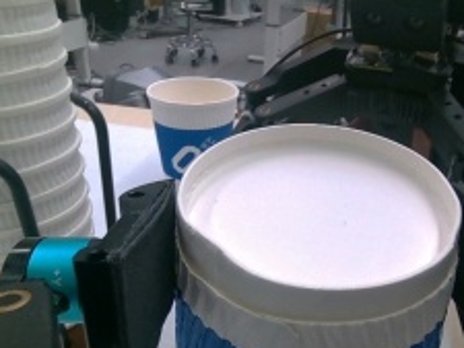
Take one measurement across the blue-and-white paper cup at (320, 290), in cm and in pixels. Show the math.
Actual size: about 5.2 cm
Edges: (180, 290), (450, 290)
Apparent size = 450 - 180 = 270 px
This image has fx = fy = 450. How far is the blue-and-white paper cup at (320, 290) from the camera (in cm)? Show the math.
Depth = focal length * actual size / apparent size = 450 * 5.2 / 270 = 8.7 cm
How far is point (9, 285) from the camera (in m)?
0.070
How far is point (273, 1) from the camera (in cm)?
247.2
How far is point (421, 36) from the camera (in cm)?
19.4
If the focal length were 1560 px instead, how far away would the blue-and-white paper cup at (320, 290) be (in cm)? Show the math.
Depth = focal length * actual size / apparent size = 1560 * 5.2 / 270 = 30.0 cm
